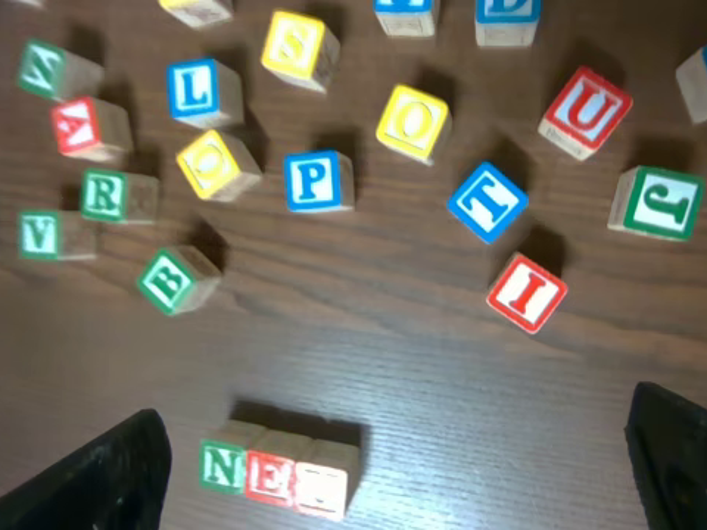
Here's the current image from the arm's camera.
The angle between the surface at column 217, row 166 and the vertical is 89°.
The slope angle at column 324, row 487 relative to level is 1°.
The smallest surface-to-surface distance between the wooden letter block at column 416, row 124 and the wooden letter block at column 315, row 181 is 2.0 cm.
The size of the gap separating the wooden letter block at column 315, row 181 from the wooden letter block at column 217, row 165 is 2.5 cm.
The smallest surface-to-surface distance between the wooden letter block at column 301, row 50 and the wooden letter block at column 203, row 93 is 2.5 cm.
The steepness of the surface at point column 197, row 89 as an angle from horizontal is 1°.
